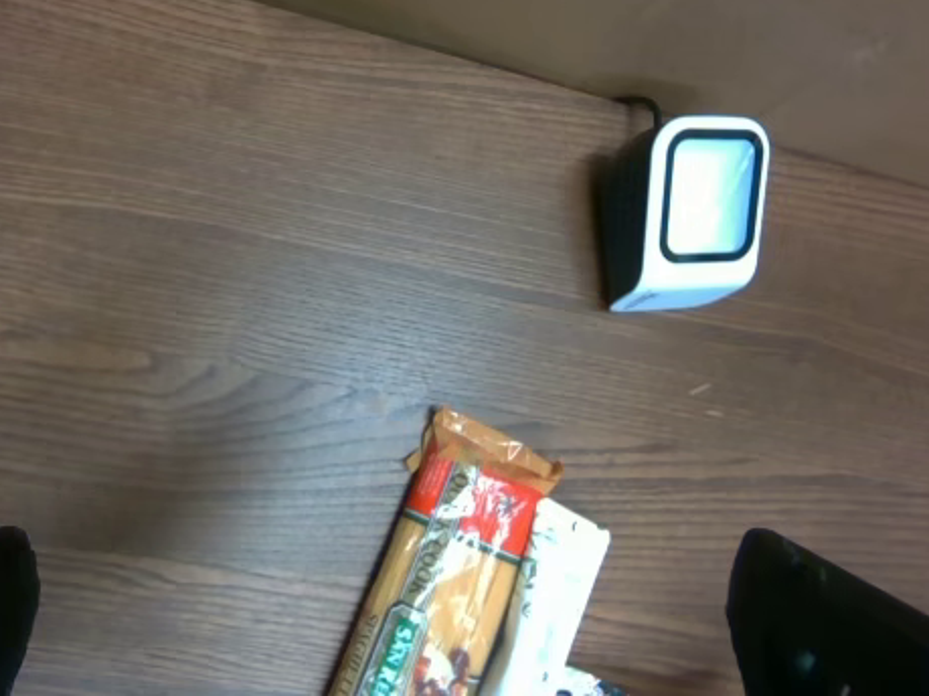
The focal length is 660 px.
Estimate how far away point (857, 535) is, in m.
0.51
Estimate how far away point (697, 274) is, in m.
0.44
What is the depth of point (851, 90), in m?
0.46
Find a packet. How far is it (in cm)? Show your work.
Position in the image: (432, 616)
Edge pixels: (387, 551), (507, 599)
Size in the image = sqrt((507 - 387)^2 + (599 - 551)^2) = 129 px
True size: about 8.1 cm
Distance from the camera = focal length * true size / size in the image = 660 * 8.1 / 129 = 41.4 cm
